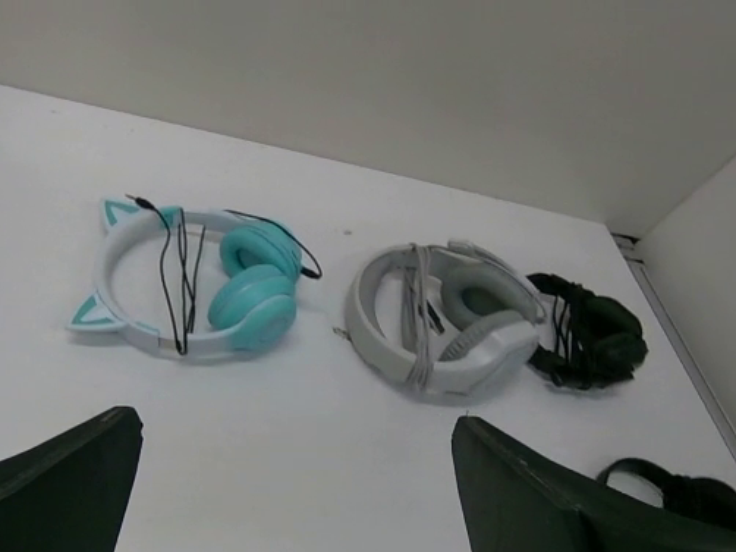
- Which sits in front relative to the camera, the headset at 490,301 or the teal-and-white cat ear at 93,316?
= teal-and-white cat ear
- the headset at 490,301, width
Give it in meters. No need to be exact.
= 0.21
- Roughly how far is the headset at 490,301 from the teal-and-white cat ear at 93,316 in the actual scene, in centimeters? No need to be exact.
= 42
